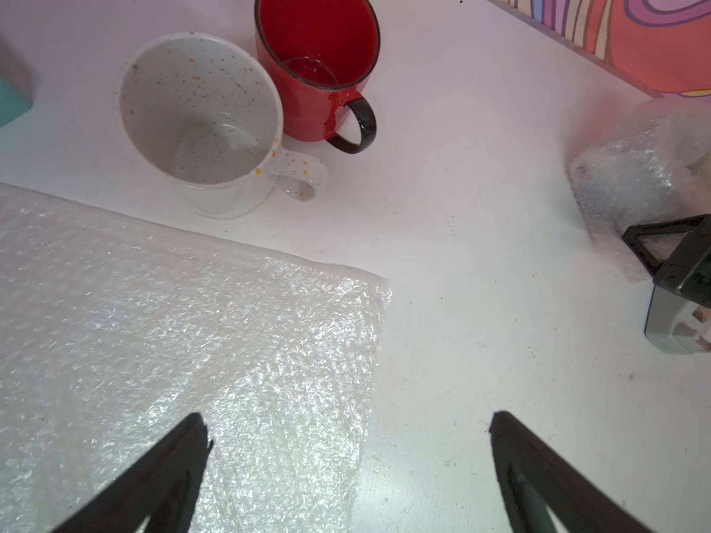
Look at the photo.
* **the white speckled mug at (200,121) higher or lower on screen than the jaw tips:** Higher
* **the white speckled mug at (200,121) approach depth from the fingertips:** 20.2 cm
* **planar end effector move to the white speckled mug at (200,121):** Left 11.8 cm; up 7.5 cm
